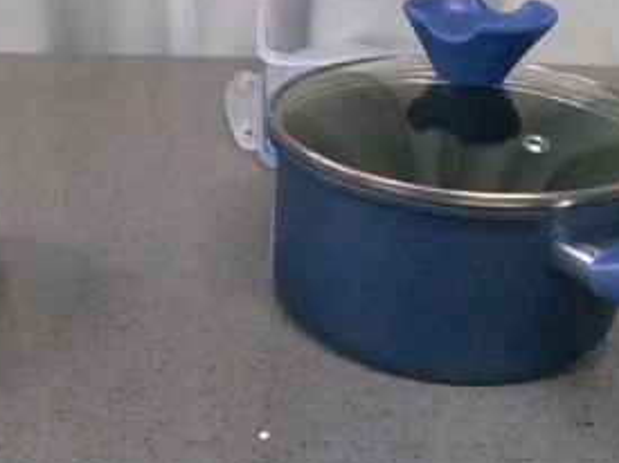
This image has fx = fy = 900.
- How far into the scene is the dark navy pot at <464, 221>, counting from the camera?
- 33.4 centimeters
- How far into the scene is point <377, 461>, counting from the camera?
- 33.1 centimeters
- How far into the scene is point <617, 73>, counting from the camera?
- 77.6 centimeters
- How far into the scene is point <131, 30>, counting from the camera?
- 78.6 centimeters
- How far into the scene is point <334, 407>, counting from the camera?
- 35.8 centimeters
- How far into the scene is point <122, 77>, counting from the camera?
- 72.1 centimeters
